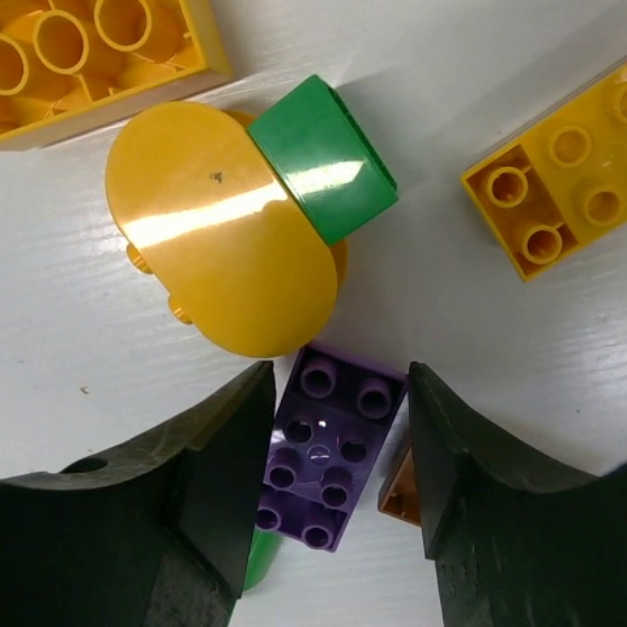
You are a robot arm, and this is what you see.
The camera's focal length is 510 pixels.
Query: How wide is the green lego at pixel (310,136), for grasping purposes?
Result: In reality, the green lego at pixel (310,136) is 2.0cm wide.
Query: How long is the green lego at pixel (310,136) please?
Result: The actual length of the green lego at pixel (310,136) is close to 3.1cm.
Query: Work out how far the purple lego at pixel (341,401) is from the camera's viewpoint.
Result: The distance between the lens and the purple lego at pixel (341,401) is 14.2cm.
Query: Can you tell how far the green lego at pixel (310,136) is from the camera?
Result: The distance from the camera to the green lego at pixel (310,136) is 10.9cm.
